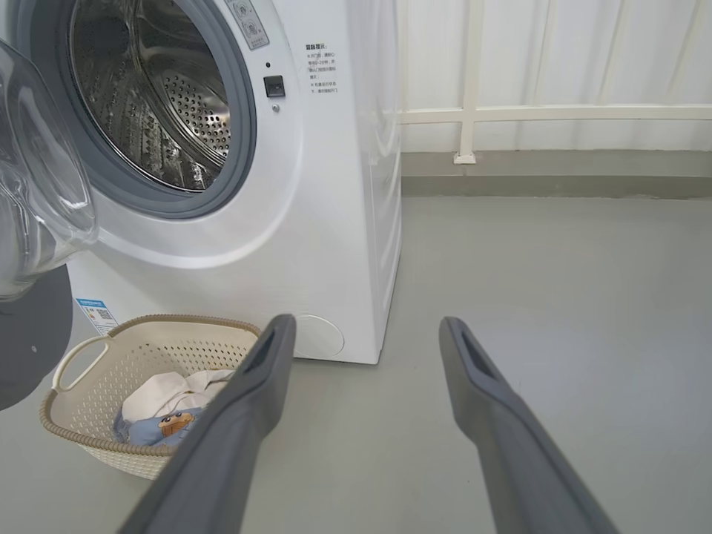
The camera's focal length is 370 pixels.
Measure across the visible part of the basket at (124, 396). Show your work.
Physical size ≈ 22.9 cm
Opposite edges: (86, 449), (185, 315)
Size in pixels = sqrt((185 - 86)^2 + (449 - 315)^2) = 167 px
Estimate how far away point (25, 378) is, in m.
0.334
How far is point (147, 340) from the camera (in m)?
0.611
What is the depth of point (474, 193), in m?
1.141
